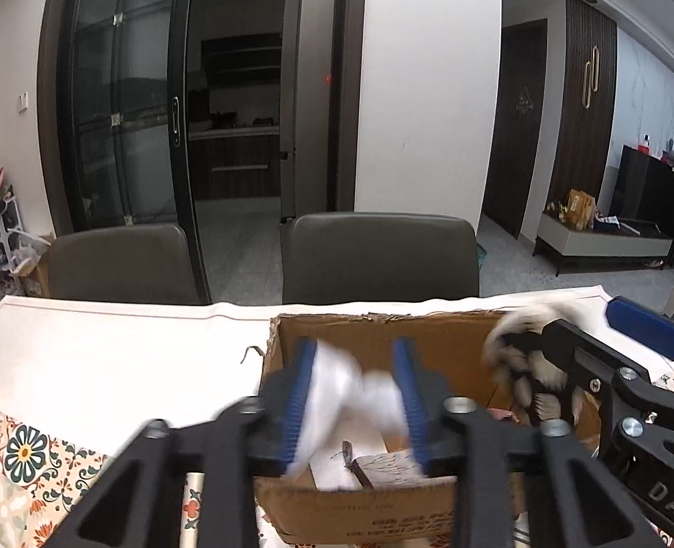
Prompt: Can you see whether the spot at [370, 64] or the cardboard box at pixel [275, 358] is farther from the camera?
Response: spot at [370, 64]

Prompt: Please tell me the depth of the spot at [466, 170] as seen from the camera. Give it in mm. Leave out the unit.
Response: 1240

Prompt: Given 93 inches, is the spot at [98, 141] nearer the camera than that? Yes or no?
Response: yes

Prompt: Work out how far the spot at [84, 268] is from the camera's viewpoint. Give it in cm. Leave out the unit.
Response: 50.0

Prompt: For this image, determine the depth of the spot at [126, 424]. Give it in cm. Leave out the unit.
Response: 29.2

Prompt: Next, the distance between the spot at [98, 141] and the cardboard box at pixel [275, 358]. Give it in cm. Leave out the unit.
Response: 158.1

